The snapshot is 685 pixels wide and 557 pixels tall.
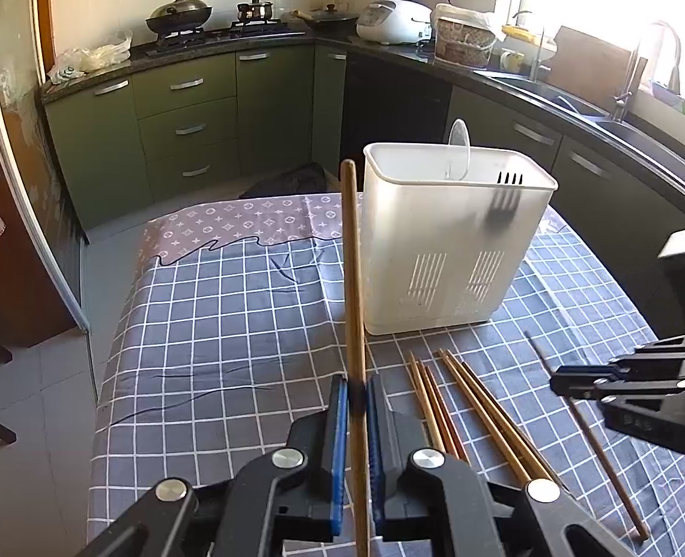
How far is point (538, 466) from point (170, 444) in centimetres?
28.6

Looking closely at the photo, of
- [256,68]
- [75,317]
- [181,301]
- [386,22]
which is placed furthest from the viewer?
[256,68]

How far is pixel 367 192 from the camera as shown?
0.845ft

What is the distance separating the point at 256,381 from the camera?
0.947 ft

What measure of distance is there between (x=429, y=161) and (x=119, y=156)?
159.4cm

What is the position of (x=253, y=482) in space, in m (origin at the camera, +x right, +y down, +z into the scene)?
(-0.019, 0.042, 0.067)

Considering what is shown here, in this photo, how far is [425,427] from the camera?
0.265m

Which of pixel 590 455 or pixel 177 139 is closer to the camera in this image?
pixel 590 455

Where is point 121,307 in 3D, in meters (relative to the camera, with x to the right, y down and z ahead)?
(-0.864, 0.104, 1.258)

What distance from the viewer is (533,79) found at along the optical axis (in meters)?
1.113

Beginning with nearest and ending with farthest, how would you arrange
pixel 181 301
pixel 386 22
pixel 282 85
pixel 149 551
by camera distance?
pixel 149 551 → pixel 181 301 → pixel 386 22 → pixel 282 85

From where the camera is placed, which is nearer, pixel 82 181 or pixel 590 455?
pixel 590 455

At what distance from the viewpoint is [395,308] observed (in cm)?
30.4

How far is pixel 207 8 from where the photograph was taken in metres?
1.306

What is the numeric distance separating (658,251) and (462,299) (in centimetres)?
69.8

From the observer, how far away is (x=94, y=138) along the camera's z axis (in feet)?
4.076

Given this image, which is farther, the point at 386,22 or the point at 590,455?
the point at 386,22

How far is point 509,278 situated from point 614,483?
0.212 metres

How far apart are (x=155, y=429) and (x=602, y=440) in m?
0.383

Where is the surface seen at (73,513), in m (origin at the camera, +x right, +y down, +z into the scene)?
(-0.777, 0.650, 0.674)

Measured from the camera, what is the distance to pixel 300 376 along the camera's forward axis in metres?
0.295

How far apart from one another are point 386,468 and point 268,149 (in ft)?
6.283

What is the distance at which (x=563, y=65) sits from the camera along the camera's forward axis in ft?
3.438
